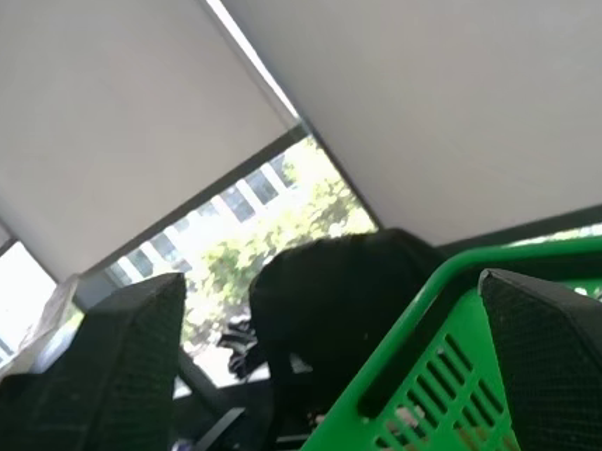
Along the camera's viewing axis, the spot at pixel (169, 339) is 9.4 cm out.
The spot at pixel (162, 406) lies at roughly 8.6 cm from the camera.
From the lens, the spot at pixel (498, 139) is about 78.2 cm away.
